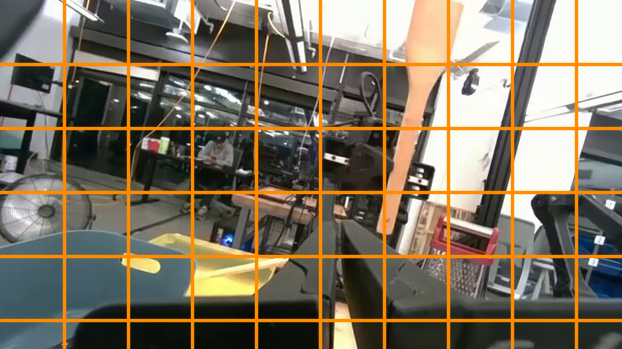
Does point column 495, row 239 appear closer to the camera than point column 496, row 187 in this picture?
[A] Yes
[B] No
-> [A]
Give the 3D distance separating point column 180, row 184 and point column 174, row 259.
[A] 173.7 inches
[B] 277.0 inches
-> [A]
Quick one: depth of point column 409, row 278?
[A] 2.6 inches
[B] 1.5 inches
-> [A]
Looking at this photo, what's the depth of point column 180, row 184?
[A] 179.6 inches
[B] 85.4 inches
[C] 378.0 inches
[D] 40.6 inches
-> [A]
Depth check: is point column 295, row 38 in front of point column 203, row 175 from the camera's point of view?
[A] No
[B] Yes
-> [B]
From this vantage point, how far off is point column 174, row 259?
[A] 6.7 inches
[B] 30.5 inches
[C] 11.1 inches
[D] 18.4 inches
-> [D]
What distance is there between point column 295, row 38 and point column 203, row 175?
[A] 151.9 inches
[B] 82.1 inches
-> [B]
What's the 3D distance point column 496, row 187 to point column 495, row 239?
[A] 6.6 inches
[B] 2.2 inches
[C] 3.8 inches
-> [A]
